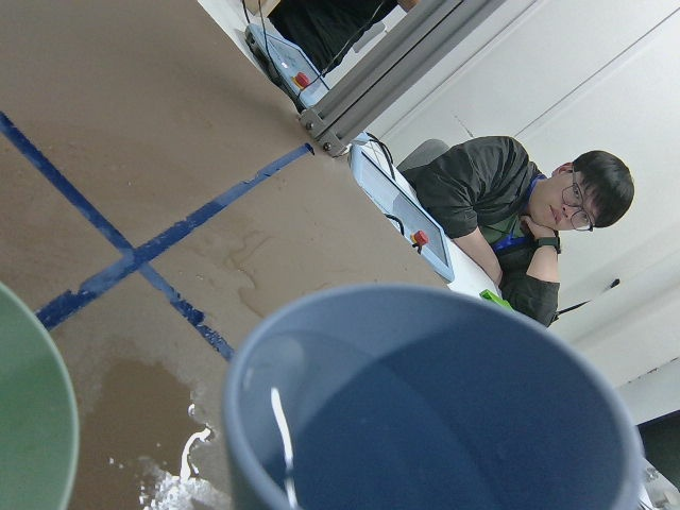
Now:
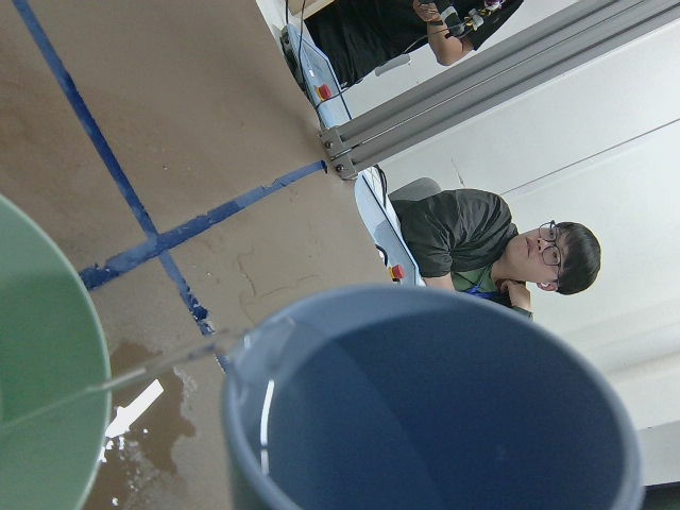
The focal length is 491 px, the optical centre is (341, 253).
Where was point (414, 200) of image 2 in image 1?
[425, 164]
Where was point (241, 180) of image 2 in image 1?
[219, 179]
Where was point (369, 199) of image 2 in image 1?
[374, 174]
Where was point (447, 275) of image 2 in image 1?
[476, 231]
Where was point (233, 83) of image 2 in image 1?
[191, 88]
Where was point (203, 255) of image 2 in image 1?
[189, 260]
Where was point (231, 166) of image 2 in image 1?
[204, 168]
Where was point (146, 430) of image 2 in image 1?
[158, 444]
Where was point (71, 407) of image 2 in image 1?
[43, 431]
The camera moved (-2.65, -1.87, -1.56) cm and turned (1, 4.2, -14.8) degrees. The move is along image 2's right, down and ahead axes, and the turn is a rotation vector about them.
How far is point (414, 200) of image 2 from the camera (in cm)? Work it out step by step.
Match in image 1: (425, 164)
Lens distortion: small
Corrected for the turn = (425, 164) rotated by (-1, -4.2, 14.8) degrees = (407, 193)
Parallax in x = 407 - 414 = -7 px, too small to triangulate
Depth: about 145.7 cm
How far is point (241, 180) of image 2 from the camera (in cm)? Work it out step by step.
Match in image 1: (219, 179)
Lens distortion: small
Corrected for the turn = (219, 179) rotated by (-1, -4.2, 14.8) degrees = (203, 152)
Parallax in x = 203 - 241 = -38 px
Pixels from centre = 203 - 341 = -138 px
Depth = (focal length * move right - pixels from centre * move ahead) / parallax = (491 * (-2.65) - (-138) * (-1.56)) / (-38) = (-1301.15 - 215.28) / (-38) = -1516.43 / (-38) = 39.9 cm
